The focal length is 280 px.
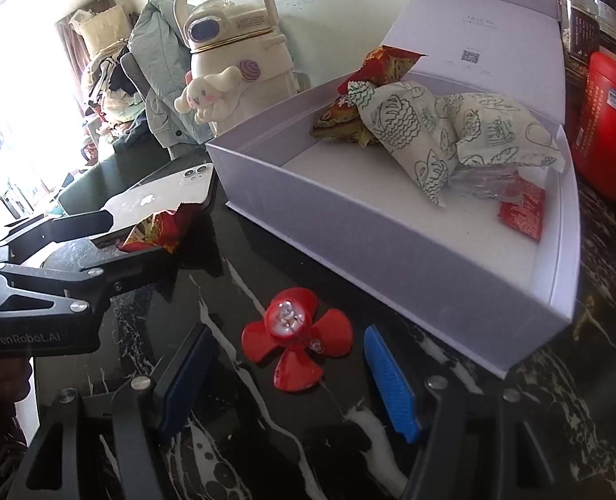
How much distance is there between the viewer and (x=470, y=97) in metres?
0.155

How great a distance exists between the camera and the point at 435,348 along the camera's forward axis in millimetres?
122

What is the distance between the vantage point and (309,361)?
4.76 inches

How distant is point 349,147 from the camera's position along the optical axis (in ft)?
0.790

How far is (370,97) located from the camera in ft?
0.526

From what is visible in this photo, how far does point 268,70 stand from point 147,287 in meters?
0.202

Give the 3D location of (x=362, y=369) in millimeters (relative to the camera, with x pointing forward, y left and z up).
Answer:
(122, -27, -57)

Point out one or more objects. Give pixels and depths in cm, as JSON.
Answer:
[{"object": "red toy propeller", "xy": [297, 341], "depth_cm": 11.3}]

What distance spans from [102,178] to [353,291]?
3.401 feet

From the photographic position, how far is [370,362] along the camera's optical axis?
110 mm

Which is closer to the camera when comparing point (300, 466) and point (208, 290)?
point (300, 466)

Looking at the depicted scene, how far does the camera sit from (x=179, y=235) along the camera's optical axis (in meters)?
0.177

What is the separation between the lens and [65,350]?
66 mm

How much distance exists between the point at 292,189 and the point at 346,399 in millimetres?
106

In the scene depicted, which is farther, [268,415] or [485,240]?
[485,240]

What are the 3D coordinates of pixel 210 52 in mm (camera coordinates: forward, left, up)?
(177, 78, 168)

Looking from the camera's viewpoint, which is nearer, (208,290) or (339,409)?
(339,409)

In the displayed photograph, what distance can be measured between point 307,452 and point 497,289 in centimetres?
10.4
